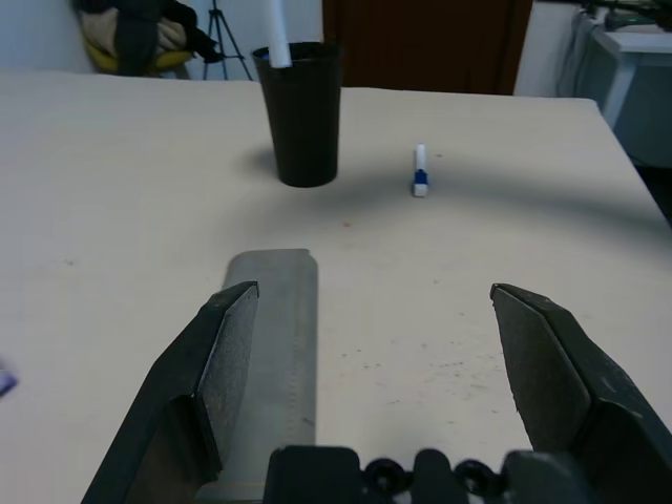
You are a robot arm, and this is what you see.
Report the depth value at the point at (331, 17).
71.0 inches
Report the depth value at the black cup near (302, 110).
13.5 inches
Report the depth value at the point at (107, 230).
13.4 inches
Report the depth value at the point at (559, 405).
3.2 inches
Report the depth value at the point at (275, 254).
10.2 inches
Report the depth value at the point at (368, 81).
75.0 inches
